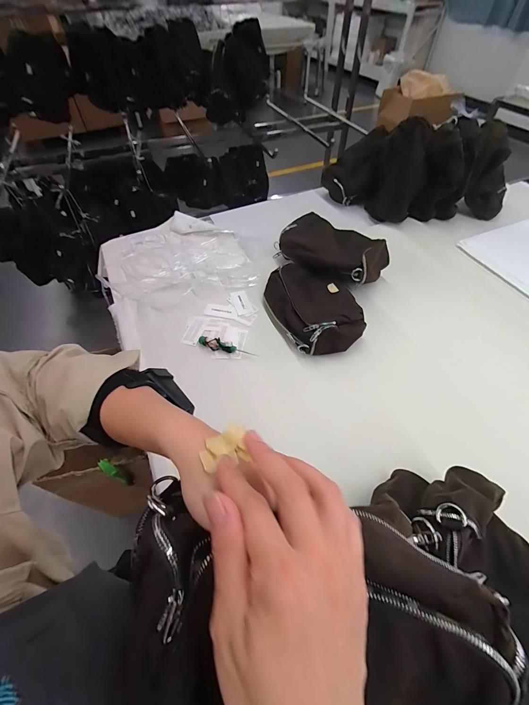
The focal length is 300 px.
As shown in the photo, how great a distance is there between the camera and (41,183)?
1.945m

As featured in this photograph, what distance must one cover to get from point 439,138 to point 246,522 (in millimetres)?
1082

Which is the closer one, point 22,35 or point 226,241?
point 226,241

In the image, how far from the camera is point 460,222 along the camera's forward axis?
994mm

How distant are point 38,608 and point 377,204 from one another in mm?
1182

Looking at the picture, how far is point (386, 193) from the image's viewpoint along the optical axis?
0.980 meters

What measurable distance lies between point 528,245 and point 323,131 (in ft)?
6.246

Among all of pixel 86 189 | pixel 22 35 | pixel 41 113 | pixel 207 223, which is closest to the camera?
pixel 207 223

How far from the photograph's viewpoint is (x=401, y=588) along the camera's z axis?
0.658 feet

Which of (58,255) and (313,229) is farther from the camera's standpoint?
(58,255)

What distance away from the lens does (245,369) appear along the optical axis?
2.106ft

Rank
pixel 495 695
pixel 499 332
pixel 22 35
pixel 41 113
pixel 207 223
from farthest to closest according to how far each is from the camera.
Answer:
pixel 41 113 > pixel 22 35 > pixel 207 223 > pixel 499 332 > pixel 495 695

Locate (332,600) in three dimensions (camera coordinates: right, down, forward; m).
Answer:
(0.031, 0.115, 0.139)

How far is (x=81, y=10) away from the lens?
1.350m

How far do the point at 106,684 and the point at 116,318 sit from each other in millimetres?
685

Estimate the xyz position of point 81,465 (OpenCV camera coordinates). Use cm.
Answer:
(-48.3, 30.0, 79.2)

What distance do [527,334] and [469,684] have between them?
2.653ft

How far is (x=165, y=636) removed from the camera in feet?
0.626

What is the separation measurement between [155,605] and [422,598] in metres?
0.176

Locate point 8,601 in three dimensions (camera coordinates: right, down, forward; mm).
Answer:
(-180, 175, 210)

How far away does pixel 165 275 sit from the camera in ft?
2.703

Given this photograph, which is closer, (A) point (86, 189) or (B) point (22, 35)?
(B) point (22, 35)

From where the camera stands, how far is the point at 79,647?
0.723ft
